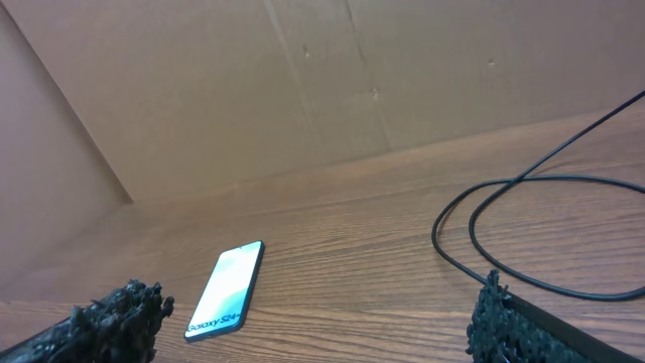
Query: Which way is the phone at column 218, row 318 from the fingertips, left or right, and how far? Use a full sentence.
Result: To be in line with the phone, the fingertips should slide 0.121 m to the left.
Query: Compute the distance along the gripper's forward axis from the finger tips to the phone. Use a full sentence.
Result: The approach depth from the fingertips to the phone is about 0.209 m.
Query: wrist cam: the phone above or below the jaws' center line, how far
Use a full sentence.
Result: In the gripper frame, the vertical correction needed to align with the phone is 0.236 m down.
